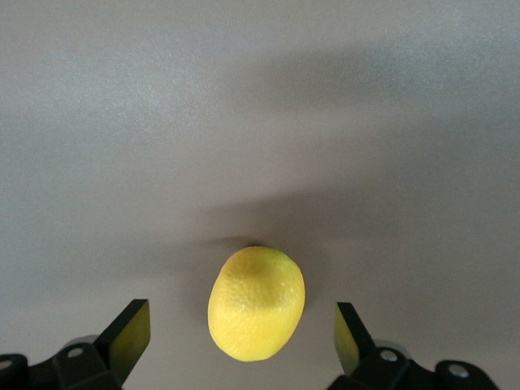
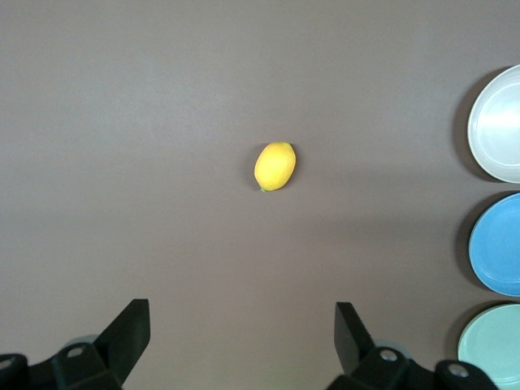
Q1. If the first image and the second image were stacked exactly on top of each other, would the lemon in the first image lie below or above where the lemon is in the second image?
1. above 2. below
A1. 2. below

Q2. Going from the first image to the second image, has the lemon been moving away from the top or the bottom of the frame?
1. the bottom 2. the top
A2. 1. the bottom

